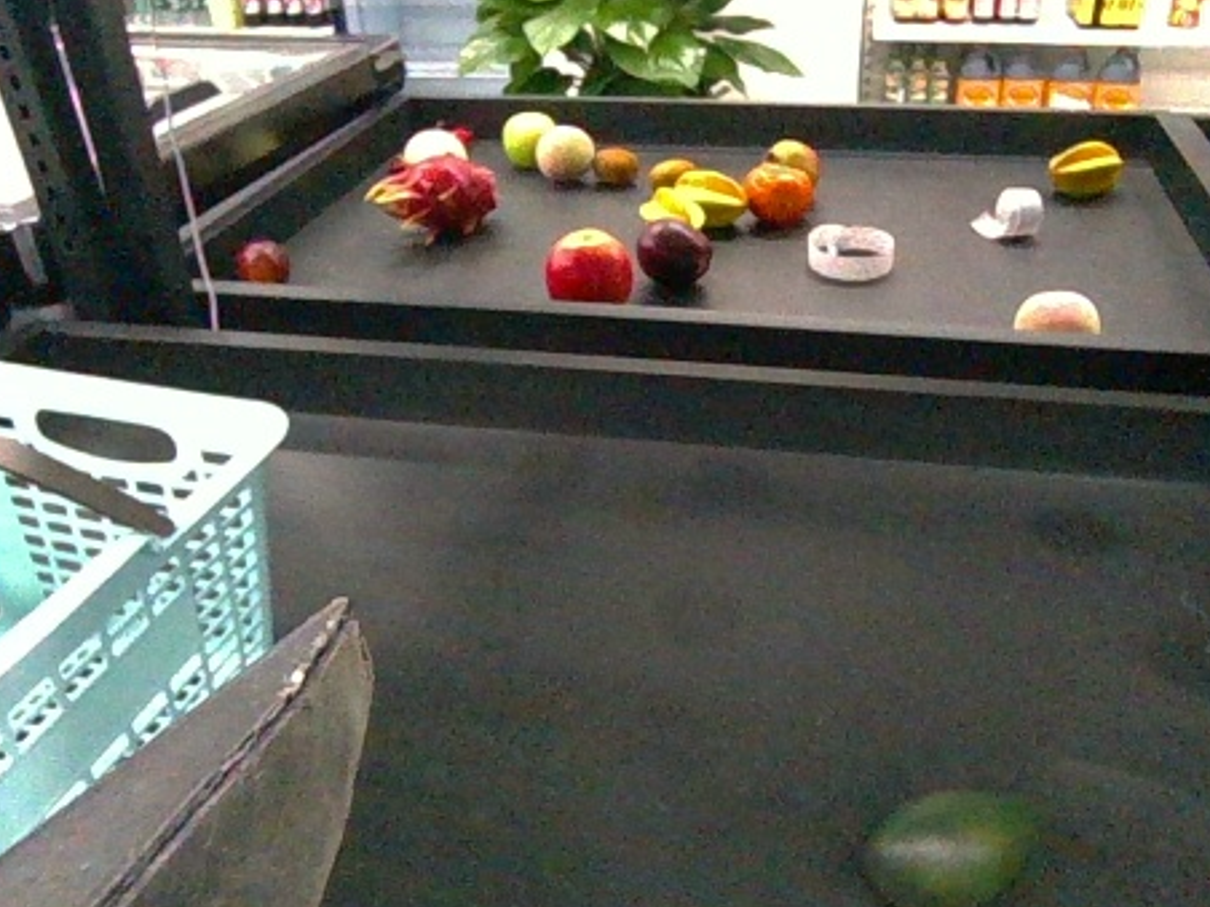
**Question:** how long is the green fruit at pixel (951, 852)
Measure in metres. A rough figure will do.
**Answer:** I'd guess 0.10 m.

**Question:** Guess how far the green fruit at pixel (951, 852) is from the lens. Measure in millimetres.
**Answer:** The camera is 533 mm from the green fruit at pixel (951, 852).

